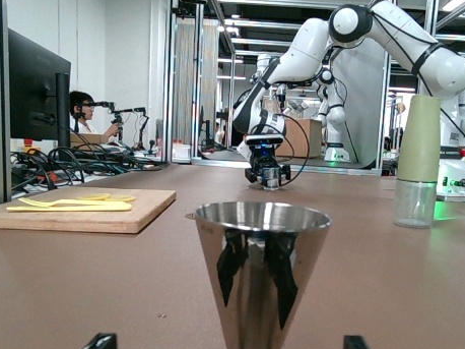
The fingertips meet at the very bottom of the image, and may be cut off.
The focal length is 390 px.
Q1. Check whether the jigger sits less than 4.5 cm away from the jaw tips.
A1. no

